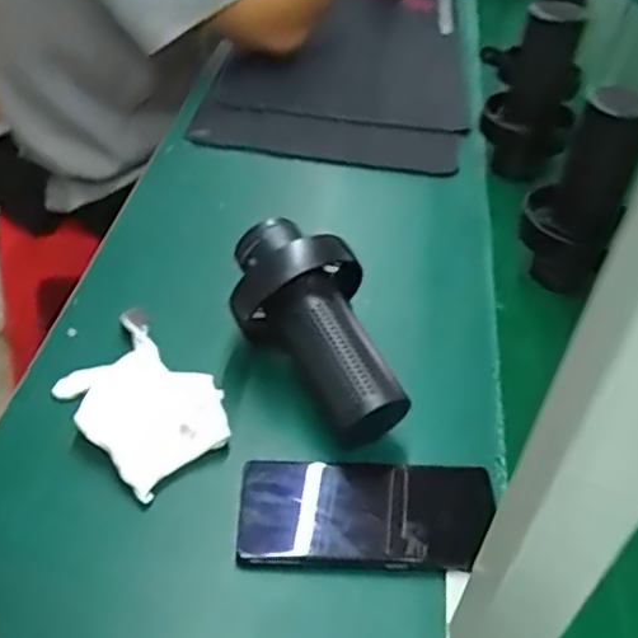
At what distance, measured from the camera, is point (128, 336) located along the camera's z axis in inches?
21.77

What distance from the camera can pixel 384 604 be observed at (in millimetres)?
438

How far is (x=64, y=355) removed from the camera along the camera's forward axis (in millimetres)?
543

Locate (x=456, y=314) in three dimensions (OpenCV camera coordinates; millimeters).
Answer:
(118, -4, 628)

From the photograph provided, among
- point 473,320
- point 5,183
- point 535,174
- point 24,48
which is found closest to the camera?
point 473,320

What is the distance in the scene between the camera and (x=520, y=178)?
76.7 centimetres

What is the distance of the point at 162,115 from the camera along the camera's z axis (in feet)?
3.09

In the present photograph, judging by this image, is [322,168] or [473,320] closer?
[473,320]

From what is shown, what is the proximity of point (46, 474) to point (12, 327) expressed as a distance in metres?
0.74

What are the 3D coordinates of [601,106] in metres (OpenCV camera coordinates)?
(0.211, -0.159, 0.551)

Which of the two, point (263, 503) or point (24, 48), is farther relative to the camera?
point (24, 48)

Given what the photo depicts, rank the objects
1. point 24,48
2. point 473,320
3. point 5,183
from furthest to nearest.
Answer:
point 5,183 → point 24,48 → point 473,320

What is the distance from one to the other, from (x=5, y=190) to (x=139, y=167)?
0.24m

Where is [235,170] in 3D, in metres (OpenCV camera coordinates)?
(-0.086, -0.153, 0.763)

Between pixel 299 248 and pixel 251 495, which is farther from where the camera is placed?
pixel 299 248

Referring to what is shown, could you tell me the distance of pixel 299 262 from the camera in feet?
1.66

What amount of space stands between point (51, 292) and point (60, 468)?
0.68 meters

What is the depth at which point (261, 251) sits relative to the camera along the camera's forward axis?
1.738 ft

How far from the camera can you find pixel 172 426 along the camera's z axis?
0.49m

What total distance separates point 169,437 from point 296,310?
121 millimetres

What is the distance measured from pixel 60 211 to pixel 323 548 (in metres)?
0.77

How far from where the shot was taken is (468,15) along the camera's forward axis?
3.353 feet

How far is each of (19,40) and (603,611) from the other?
93.7 cm
